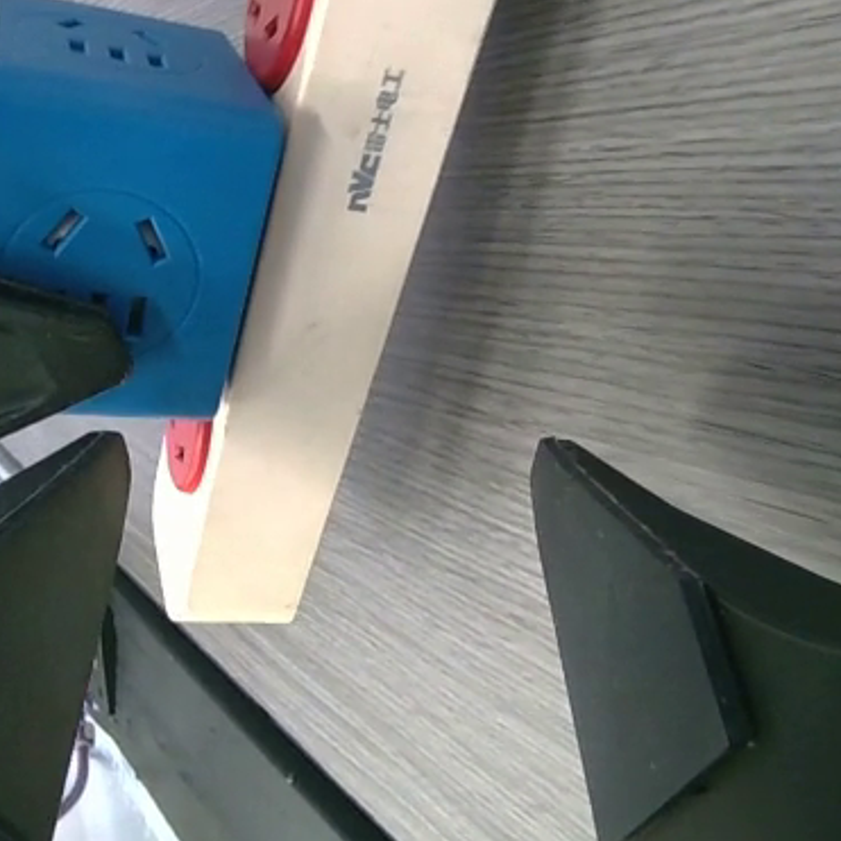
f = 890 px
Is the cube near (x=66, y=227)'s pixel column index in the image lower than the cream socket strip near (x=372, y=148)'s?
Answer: Yes
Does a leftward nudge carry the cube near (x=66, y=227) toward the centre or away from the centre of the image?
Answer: Away from the centre
